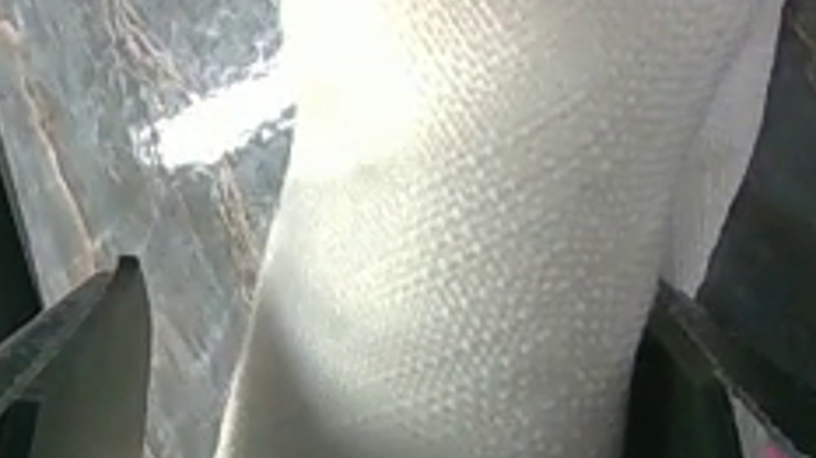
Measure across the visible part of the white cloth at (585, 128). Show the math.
Physical span: about 4.5 cm
Edge pixels: (298, 93), (746, 148)
Apparent span = sqrt((746 - 298)^2 + (148 - 93)^2) = 451 px
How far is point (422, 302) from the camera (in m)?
0.121
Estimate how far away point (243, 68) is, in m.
0.198
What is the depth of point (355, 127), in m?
0.122
